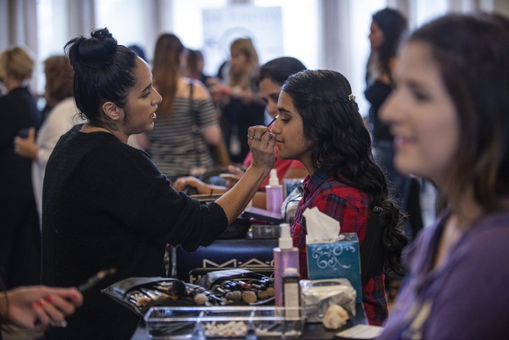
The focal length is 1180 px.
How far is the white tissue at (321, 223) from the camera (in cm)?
232.8
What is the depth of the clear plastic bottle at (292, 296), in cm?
222.4
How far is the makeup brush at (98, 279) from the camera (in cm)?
213.0
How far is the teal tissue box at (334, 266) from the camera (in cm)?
231.9
